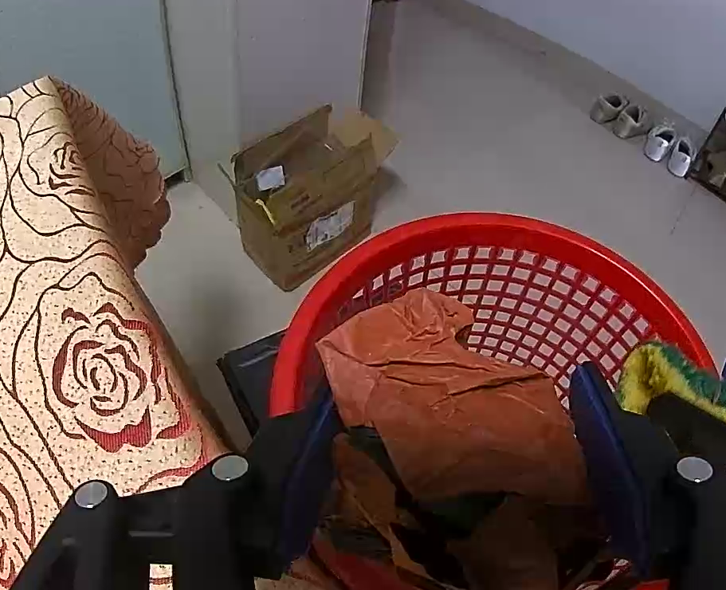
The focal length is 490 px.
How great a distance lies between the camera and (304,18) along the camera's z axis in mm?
778

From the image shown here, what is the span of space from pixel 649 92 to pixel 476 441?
1.887 m

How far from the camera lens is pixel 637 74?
147.7 cm

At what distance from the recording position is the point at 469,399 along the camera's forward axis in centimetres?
10.3

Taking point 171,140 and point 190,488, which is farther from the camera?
point 171,140

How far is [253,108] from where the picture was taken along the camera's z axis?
85.7 cm

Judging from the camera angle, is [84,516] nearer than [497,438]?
Yes

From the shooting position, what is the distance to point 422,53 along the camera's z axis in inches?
65.83

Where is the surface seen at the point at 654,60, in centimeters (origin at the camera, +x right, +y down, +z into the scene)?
(102.1, -84.4, 138.8)

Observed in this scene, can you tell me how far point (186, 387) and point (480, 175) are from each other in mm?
1221

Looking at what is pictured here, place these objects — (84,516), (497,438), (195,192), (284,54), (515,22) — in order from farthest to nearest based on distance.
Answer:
(515,22), (195,192), (284,54), (497,438), (84,516)

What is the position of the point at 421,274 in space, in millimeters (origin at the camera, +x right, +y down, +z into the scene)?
(30, -11, 257)

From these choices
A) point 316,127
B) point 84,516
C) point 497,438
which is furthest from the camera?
point 316,127

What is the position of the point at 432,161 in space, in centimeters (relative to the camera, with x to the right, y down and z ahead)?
(18.4, -36.4, 130.0)

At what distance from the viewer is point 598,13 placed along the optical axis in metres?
1.445

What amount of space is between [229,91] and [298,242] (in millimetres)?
322

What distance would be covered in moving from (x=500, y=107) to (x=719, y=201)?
2.690 feet

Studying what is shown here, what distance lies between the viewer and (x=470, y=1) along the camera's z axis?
5.974ft

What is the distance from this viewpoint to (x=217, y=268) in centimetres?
107.1

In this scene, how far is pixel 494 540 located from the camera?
0.089 m

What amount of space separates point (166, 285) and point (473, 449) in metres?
1.053

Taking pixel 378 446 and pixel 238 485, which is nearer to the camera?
pixel 238 485

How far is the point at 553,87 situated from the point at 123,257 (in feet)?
5.814
